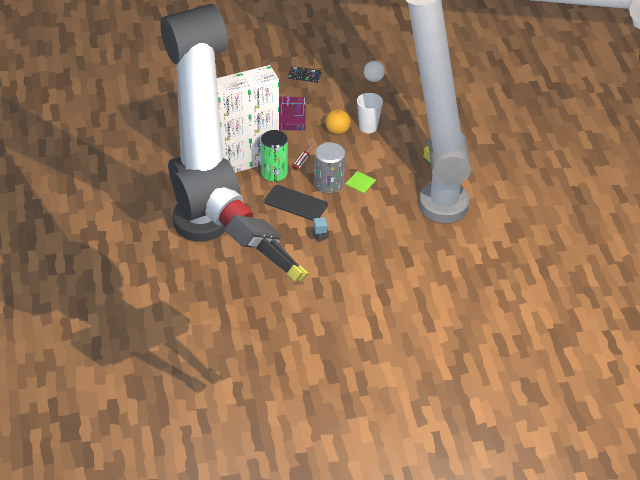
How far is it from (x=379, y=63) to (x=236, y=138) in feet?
1.752

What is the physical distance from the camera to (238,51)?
379.5 cm

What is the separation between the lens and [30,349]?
3034 millimetres

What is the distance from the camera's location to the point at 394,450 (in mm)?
2865

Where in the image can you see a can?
[329, 167]

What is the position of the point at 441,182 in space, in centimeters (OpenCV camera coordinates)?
(28.9, -13.7, 325.1)

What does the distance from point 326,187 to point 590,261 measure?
0.668m

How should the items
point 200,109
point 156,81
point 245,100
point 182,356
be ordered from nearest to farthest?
1. point 200,109
2. point 182,356
3. point 245,100
4. point 156,81

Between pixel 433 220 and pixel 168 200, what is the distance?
65.5 centimetres

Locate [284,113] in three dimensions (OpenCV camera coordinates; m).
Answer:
(-0.093, -0.332, 3.581)

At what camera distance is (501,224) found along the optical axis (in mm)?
3342

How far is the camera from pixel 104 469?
2.816 metres

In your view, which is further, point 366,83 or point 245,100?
point 366,83

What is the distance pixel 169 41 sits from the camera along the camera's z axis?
2.876m

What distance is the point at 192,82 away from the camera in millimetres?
2839

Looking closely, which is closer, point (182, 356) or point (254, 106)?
point (182, 356)

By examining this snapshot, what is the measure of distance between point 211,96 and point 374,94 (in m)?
0.789

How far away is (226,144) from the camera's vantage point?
3371 millimetres
